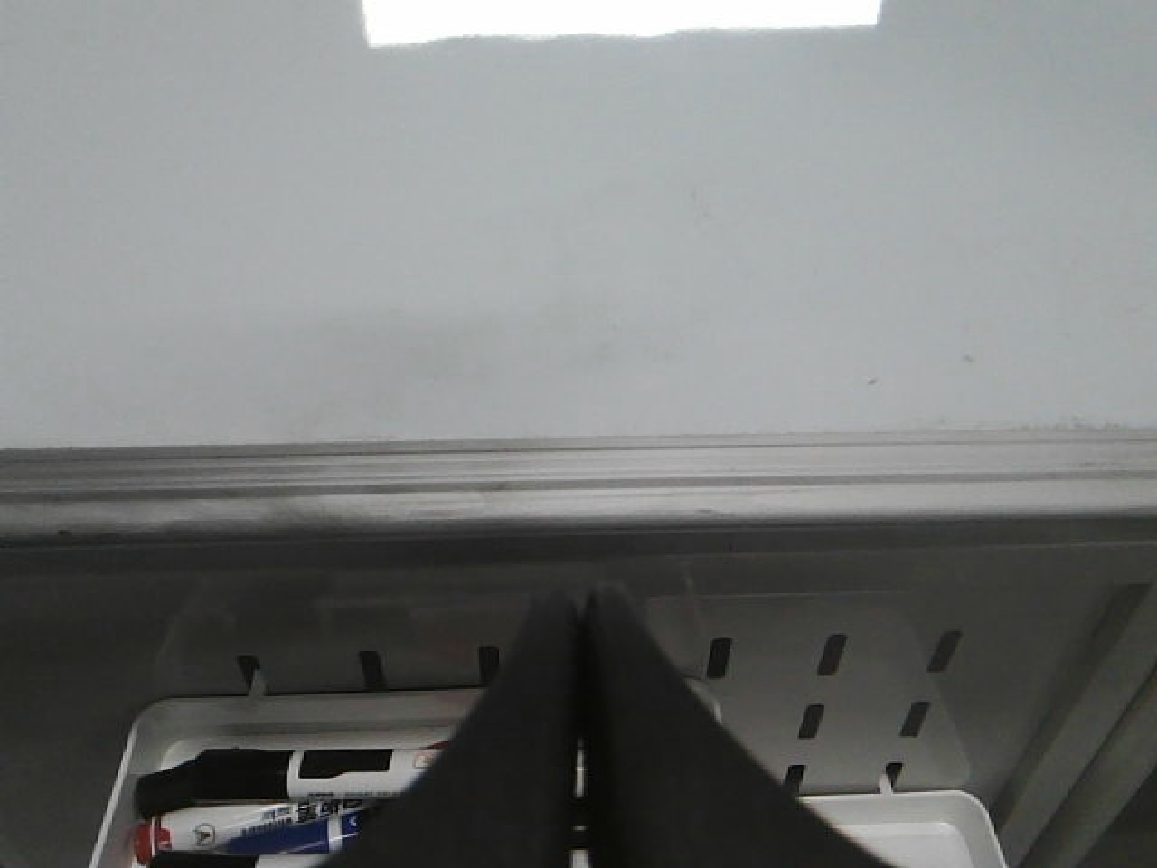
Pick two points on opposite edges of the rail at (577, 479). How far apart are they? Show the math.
True size ~ 1.9 cm
Edge pixels: (577, 441), (579, 524)
Apparent size = sqrt((579 - 577)**2 + (524 - 441)**2) = 83 px
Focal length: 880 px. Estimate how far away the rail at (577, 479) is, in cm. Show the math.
Depth = focal length * true size / apparent size = 880 * 1.9 / 83 = 20.1 cm
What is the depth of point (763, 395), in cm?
20.3
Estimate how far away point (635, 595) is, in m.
0.249
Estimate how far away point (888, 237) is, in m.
0.206
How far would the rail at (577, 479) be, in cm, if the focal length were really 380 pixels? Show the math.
Depth = focal length * true size / apparent size = 380 * 1.9 / 83 = 8.7 cm
